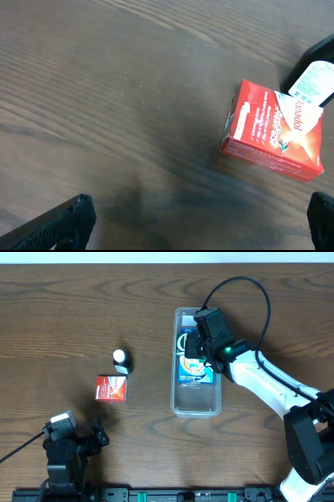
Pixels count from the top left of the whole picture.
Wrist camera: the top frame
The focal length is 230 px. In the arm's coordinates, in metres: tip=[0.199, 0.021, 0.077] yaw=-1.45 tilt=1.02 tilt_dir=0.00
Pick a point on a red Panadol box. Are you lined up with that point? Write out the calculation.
Red Panadol box: pixel (273, 132)
Going straight down, the gripper lands at: (170, 230)
Error right in the image ≈ 0.081 m
Error up in the image ≈ 0.077 m
Image right, in the arm's axes = (cos(yaw), sin(yaw)) = (cos(-1.45), sin(-1.45)) = (0.121, -0.993)
Image up, in the arm's axes = (-sin(yaw), cos(yaw)) = (0.993, 0.121)
Move = error right * image right + error up * image up = 0.081 * (0.121, -0.993) + 0.077 * (0.993, 0.121) = (0.086, -0.071) m
Goal = tip + move = (0.199, 0.021) + (0.086, -0.071) = (0.285, -0.050) m
Distance to move = sqrt(0.086^2 + (-0.071)^2) = 0.112 m
Lined up (within 0.02 m)? 0.112 >= 0.02, so no
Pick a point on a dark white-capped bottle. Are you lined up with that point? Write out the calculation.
Dark white-capped bottle: pixel (333, 59)
Going straight down, the gripper lands at: (170, 230)
Error right in the image ≈ 0.128 m
Error up in the image ≈ 0.135 m
Image right, in the arm's axes = (cos(yaw), sin(yaw)) = (cos(-1.45), sin(-1.45)) = (0.121, -0.993)
Image up, in the arm's axes = (-sin(yaw), cos(yaw)) = (0.993, 0.121)
Move = error right * image right + error up * image up = 0.128 * (0.121, -0.993) + 0.135 * (0.993, 0.121) = (0.150, -0.111) m
Goal = tip + move = (0.199, 0.021) + (0.150, -0.111) = (0.349, -0.090) m
Distance to move = sqrt(0.150^2 + (-0.111)^2) = 0.187 m
Lined up (within 0.02 m)? 0.187 >= 0.02, so no
